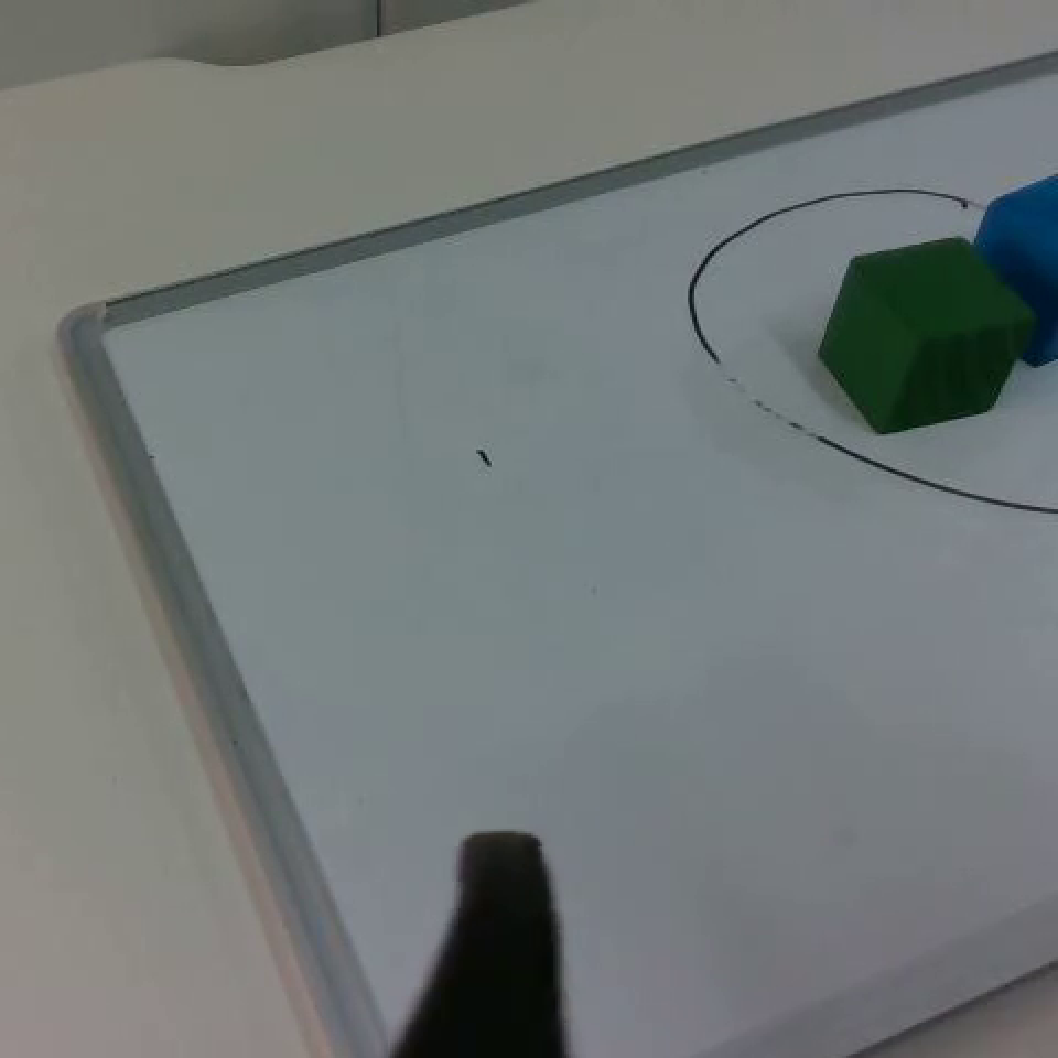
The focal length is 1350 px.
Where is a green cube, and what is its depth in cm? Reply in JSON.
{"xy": [926, 336], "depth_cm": 49.2}
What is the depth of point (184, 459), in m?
0.53
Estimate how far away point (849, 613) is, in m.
0.47
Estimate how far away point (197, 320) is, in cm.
58.5
